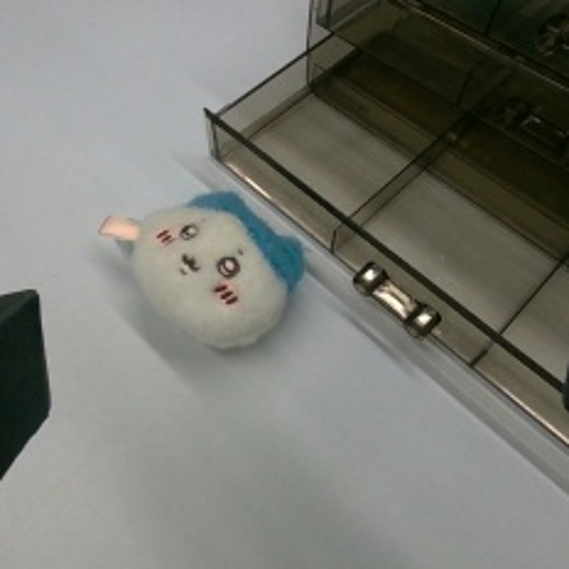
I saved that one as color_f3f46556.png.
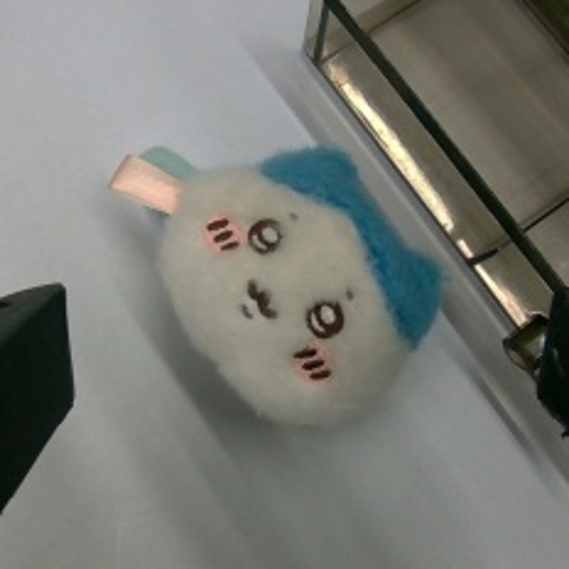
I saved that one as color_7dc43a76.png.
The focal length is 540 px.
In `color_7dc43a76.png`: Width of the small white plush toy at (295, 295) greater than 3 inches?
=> no
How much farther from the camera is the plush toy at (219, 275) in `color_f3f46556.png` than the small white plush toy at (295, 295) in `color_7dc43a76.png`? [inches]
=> 3.1 inches
